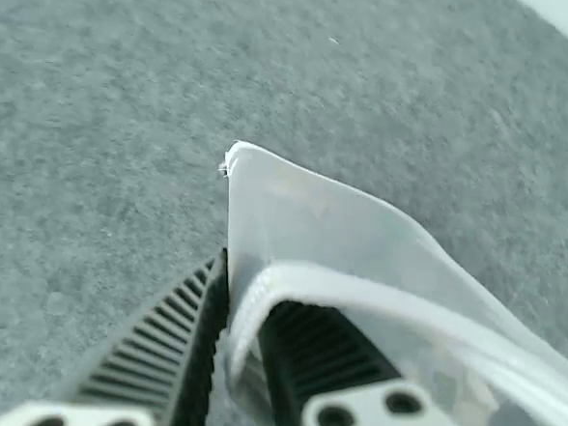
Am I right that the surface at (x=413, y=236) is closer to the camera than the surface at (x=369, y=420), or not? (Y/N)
N

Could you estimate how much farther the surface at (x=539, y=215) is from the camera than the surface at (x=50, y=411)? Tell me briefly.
Just about 0.283 m.

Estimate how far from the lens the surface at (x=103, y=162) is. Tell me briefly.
Looks like 0.296 m.

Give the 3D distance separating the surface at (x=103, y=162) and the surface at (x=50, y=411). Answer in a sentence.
The distance is about 0.247 m.

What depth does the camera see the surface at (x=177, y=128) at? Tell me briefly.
Roughly 0.314 m.

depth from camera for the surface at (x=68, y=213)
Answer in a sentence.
That's 0.281 m.

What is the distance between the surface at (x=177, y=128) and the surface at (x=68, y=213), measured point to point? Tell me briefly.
Around 0.093 m, point to point.

